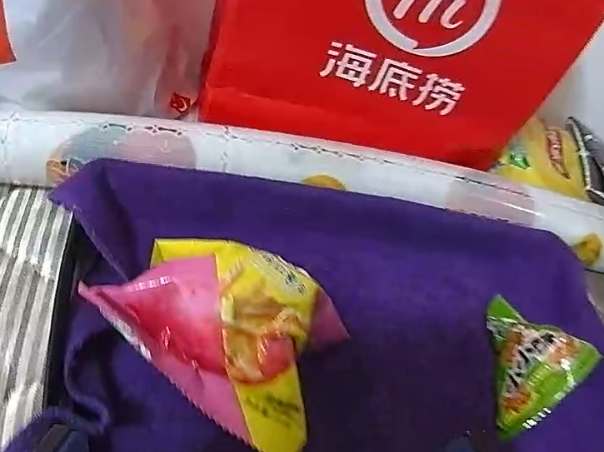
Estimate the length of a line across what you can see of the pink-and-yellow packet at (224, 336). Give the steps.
True span: about 6.8 cm
Edge pixels: (177, 387), (292, 265)
Span in the image = sqrt((292 - 177)^2 + (387 - 265)^2) = 168 px
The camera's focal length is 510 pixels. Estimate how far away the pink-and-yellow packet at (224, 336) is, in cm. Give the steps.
Distance from the camera = focal length * true span / span in the image = 510 * 6.8 / 168 = 20.6 cm
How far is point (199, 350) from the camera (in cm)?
19.5
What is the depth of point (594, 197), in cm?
42.4
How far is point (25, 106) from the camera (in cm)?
25.9
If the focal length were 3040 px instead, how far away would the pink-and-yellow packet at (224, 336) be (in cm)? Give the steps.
Distance from the camera = focal length * true span / span in the image = 3040 * 6.8 / 168 = 123.0 cm
